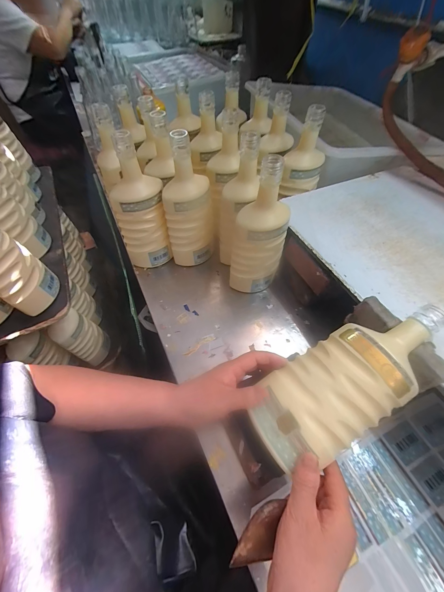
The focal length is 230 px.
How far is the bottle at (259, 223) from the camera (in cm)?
41.3
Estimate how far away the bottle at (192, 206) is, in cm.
45.7
